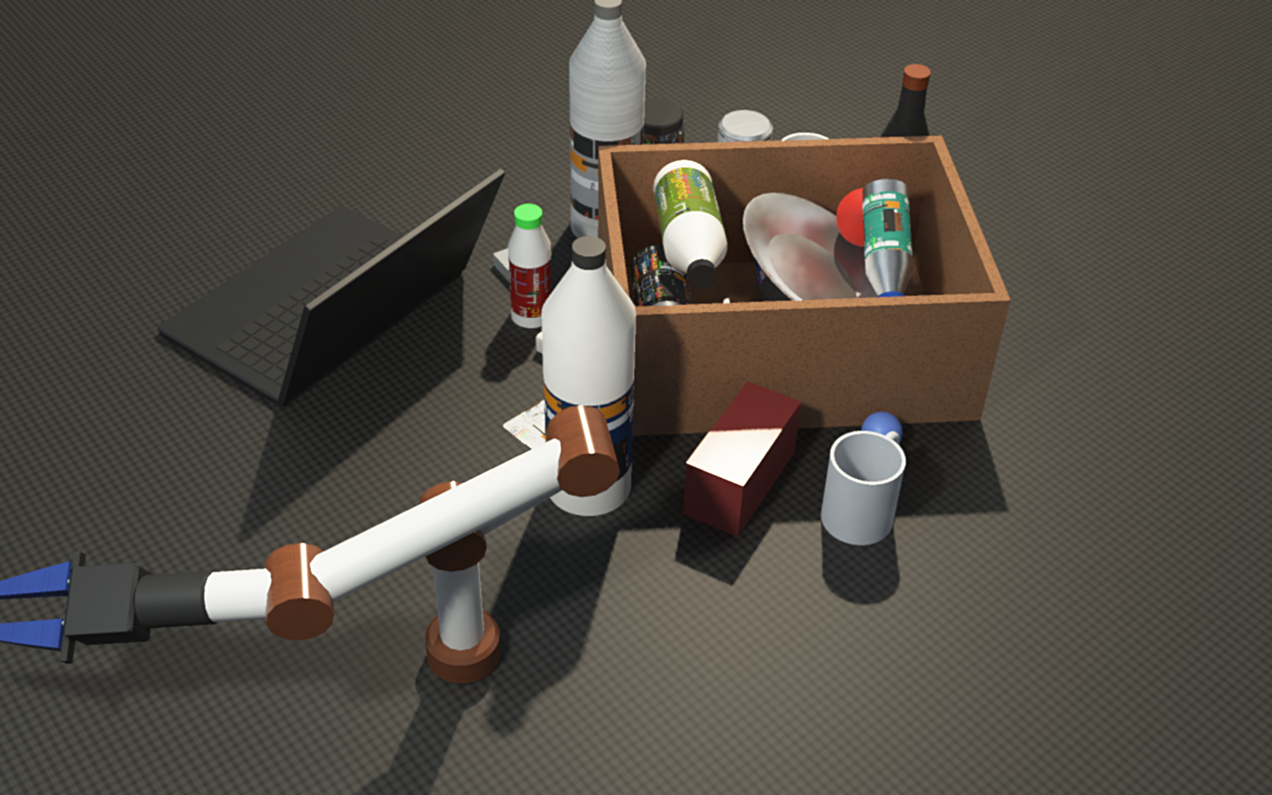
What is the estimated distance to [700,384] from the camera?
5.175 feet

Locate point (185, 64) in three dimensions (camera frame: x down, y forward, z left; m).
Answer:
(-0.476, 2.150, 0.643)

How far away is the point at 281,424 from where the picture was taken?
5.320 ft

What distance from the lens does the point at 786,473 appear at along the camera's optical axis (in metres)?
1.585

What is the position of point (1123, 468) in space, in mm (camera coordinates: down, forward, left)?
(76, 1602, -518)

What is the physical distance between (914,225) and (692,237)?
0.376 m

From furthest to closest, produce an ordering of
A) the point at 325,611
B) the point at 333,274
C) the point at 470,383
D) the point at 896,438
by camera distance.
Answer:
the point at 333,274, the point at 470,383, the point at 896,438, the point at 325,611

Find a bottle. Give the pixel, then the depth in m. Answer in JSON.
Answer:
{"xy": [591, 362], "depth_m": 1.391}

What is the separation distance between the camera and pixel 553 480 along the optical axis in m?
1.225

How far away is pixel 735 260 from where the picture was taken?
72.31 inches

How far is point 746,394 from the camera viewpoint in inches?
61.53

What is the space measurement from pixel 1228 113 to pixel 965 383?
79.5cm

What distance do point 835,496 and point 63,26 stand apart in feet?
4.674

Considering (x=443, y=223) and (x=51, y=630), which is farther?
(x=443, y=223)

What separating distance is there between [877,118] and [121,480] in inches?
44.07

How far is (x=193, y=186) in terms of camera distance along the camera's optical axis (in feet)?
6.348

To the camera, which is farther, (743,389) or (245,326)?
(245,326)

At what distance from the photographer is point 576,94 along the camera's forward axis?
1732 mm
